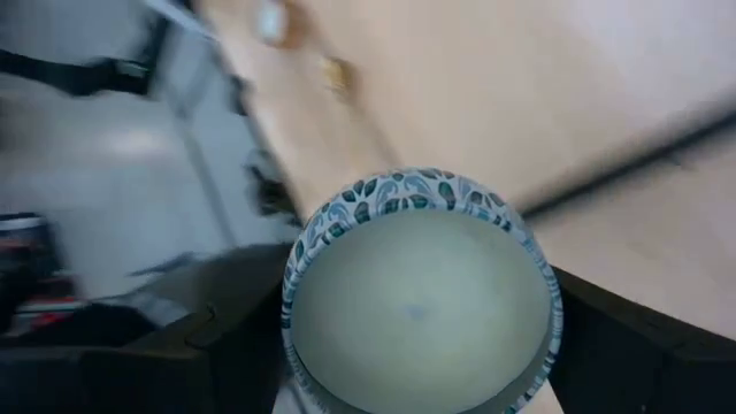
| tool tip to the patterned candle jar at (420, 316) | 22 mm |
